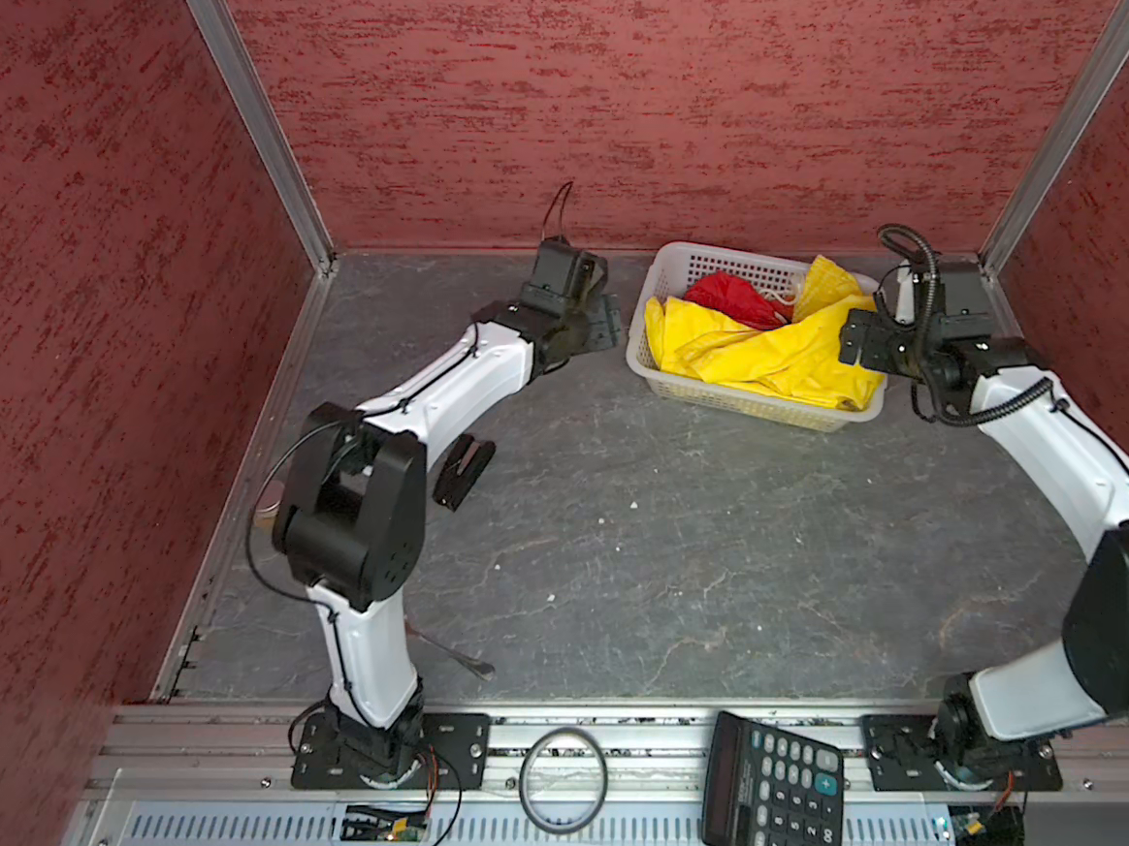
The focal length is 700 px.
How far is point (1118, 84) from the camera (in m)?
0.977
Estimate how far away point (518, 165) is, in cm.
112.8
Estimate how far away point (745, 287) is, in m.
1.107
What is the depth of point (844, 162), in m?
1.119
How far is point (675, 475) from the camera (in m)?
0.974
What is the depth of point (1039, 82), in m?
1.021
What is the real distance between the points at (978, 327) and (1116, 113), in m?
0.542
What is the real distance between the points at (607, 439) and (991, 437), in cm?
53.1
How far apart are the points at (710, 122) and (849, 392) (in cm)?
45.2
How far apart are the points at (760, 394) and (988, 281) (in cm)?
59.9
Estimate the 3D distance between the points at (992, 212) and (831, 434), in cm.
52.5
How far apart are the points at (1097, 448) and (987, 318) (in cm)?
18.8
